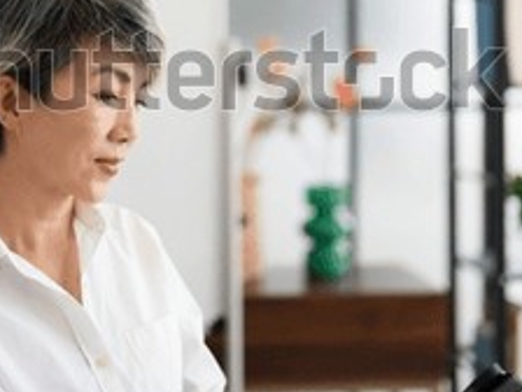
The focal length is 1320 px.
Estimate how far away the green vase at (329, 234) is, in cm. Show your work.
Edges: (324, 184), (328, 283)
Real span: about 17.8 cm
Span in pixels = sqrt((328 - 324)^2 + (283 - 184)^2) = 99 px
Distance = focal length * real span / span in pixels = 1320 * 17.8 / 99 = 237.3 cm
